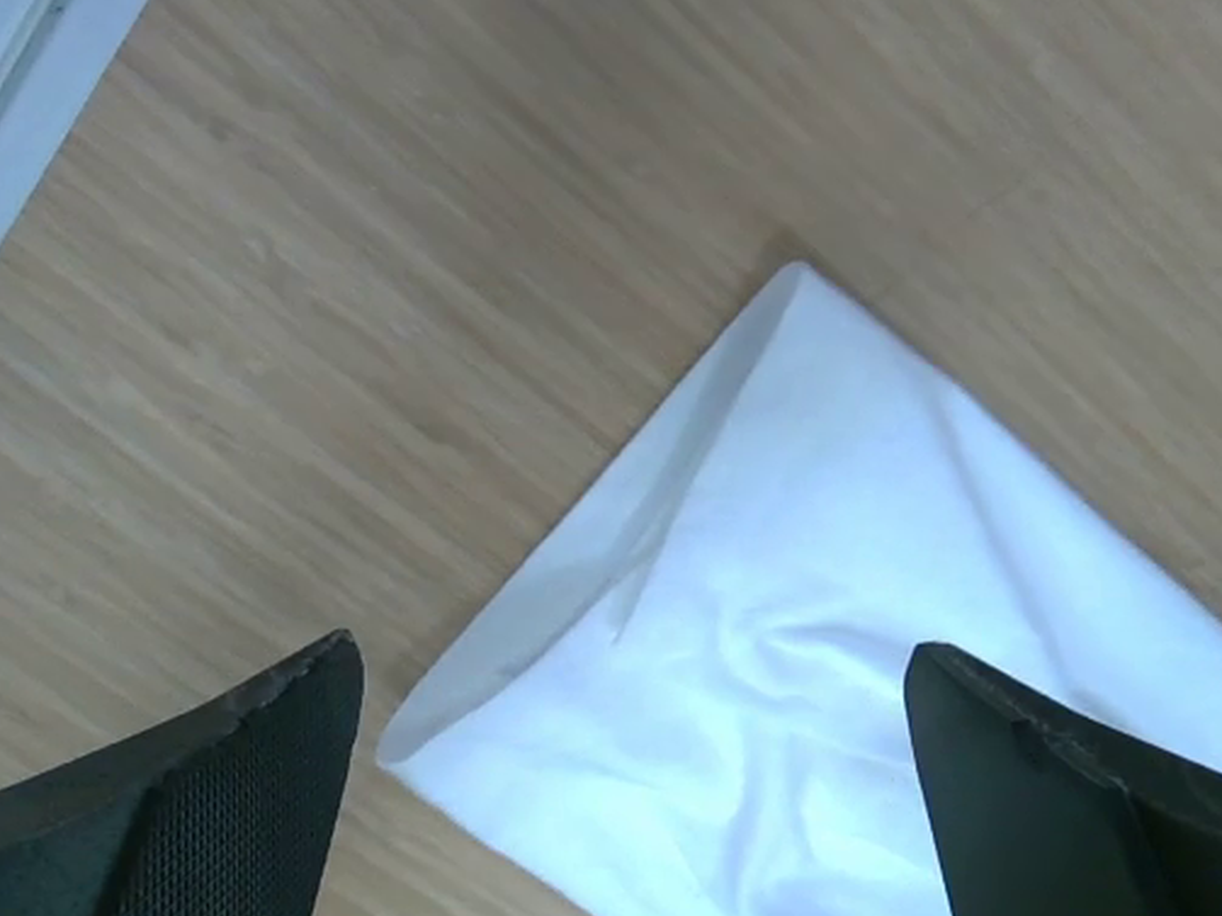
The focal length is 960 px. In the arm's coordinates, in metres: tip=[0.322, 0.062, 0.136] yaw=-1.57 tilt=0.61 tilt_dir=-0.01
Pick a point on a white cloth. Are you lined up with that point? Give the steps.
White cloth: at (664, 722)
Where the gripper would land if it went straight down: (641, 493)
Error right in the picture ≈ 0.007 m
Error up in the picture ≈ -0.072 m
Picture right, in the arm's axes = (cos(yaw), sin(yaw)) = (cos(-1.57), sin(-1.57)) = (0.001, -1.000)
Picture up, in the arm's axes = (-sin(yaw), cos(yaw)) = (1.000, 0.001)
Move = error right × picture right + error up × picture up = 0.007 × (0.001, -1.000) + (-0.072) × (1.000, 0.001) = (-0.072, -0.007) m
Target = tip + move = (0.322, 0.062) + (-0.072, -0.007) = (0.250, 0.055) m
Distance to move = √((-0.072)² + (-0.007)²) = 0.072 m
Lined up (within 0.02 m)? 0.072 ≥ 0.02, so no
